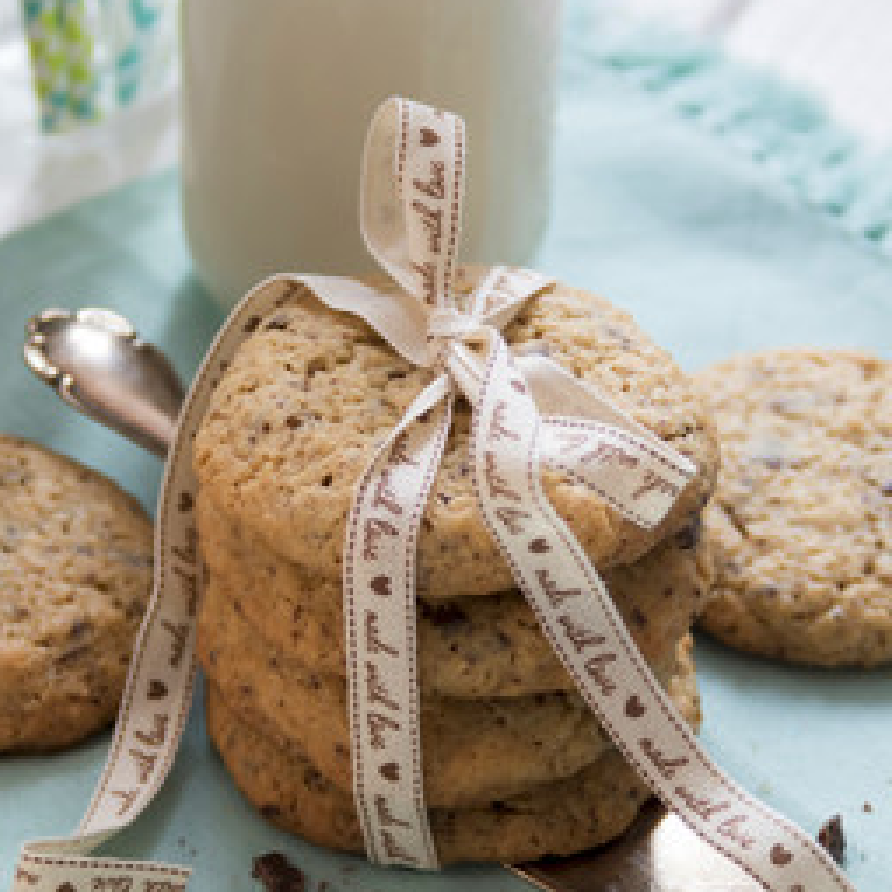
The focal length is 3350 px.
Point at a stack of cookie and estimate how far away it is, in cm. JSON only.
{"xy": [463, 603], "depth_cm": 50.3}
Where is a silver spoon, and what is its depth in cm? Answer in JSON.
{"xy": [592, 883], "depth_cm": 52.2}
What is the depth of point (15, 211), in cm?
68.1
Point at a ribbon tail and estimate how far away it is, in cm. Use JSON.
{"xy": [141, 701], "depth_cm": 54.3}
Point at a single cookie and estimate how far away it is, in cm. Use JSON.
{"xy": [365, 393], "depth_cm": 52.5}
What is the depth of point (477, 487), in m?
0.495
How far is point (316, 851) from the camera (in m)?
0.531
